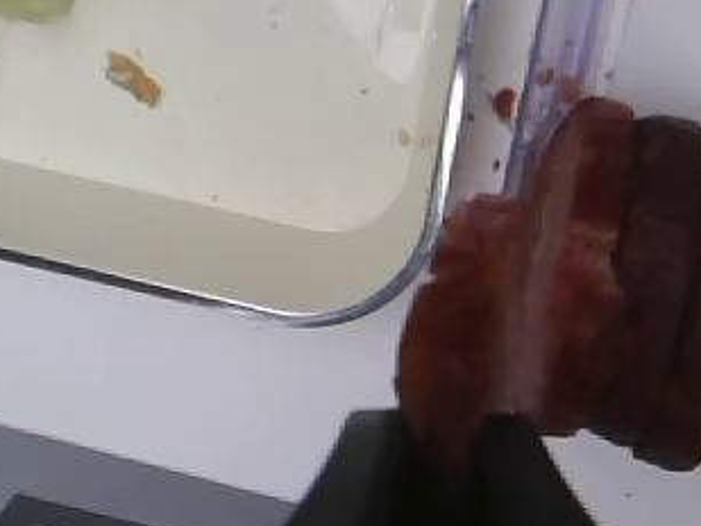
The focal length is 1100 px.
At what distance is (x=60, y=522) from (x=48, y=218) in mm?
311

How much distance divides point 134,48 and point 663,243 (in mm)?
121

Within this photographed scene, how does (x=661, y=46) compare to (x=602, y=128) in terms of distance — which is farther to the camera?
(x=661, y=46)

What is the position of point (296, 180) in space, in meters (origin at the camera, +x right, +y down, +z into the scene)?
(-0.011, -0.018, 0.235)

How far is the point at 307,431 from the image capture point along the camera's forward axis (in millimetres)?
261

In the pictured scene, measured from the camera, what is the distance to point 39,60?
238 millimetres

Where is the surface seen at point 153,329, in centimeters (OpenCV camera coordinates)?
(-4.5, 1.5, 26.1)

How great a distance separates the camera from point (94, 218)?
0.782 feet

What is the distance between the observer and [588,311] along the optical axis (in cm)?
16.9

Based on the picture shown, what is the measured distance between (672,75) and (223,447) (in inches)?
5.36

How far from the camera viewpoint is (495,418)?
0.377ft

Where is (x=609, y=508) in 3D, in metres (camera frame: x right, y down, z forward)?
(0.058, 0.055, 0.250)

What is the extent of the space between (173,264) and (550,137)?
0.080 meters

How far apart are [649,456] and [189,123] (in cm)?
11.6

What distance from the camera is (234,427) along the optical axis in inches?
10.46

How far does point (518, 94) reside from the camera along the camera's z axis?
0.217 m

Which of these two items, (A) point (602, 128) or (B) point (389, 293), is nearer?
(A) point (602, 128)

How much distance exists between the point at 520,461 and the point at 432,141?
12.8cm

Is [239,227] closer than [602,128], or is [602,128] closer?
[602,128]

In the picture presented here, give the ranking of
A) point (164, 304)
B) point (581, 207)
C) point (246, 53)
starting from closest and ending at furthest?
1. point (581, 207)
2. point (246, 53)
3. point (164, 304)

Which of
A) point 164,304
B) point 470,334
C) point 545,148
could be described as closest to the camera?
point 470,334

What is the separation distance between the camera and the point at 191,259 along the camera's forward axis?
9.06 inches

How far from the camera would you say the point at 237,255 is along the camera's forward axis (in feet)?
0.762
